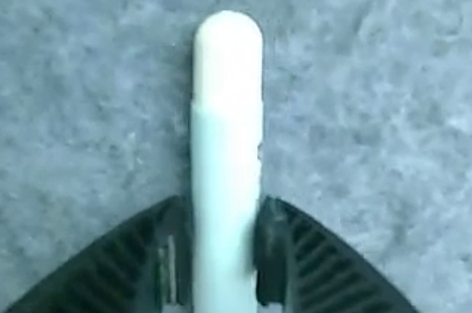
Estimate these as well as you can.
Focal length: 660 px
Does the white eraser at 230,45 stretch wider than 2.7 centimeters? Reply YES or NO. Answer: NO
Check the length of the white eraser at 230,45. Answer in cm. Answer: 1.6
